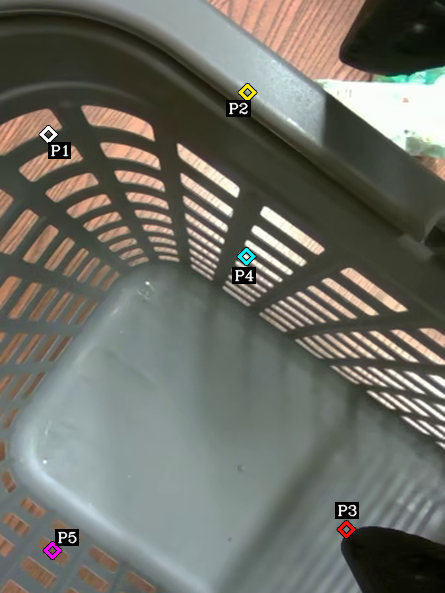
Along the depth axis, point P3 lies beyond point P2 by 9.4 in.
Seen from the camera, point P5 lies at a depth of 11.9 in.
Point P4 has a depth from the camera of 8.3 in.
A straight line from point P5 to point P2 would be 13.7 in long.
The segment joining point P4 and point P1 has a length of 4.2 in.
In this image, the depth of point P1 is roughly 5.7 in.
